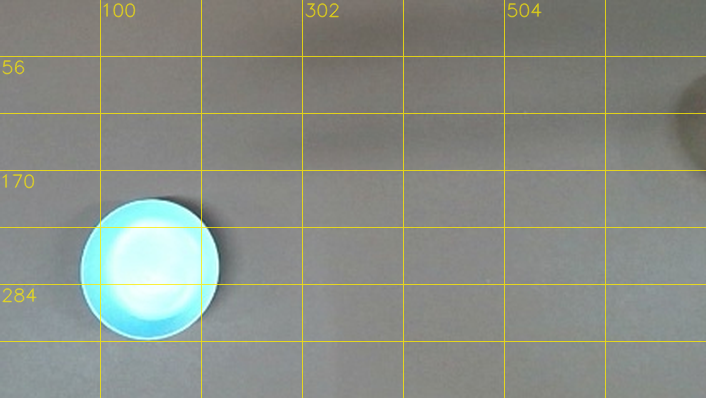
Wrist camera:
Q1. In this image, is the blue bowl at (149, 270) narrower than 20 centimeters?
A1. yes

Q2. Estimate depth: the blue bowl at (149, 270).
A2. 60.3 centimeters

